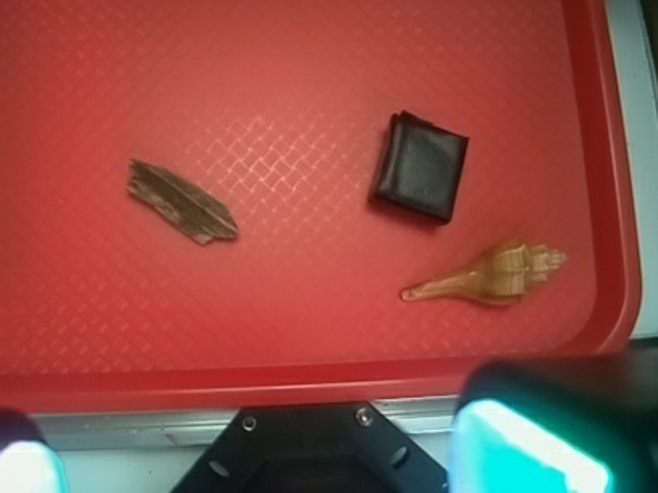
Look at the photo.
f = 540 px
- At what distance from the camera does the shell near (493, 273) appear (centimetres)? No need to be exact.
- 28 cm
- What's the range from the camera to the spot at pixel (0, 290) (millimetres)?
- 270 mm
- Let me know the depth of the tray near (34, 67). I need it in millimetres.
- 284 mm
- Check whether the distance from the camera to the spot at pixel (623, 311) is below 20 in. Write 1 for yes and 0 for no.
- 1
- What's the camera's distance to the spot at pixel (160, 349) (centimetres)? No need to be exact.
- 28 cm
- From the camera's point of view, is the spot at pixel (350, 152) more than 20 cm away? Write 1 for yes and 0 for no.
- 1
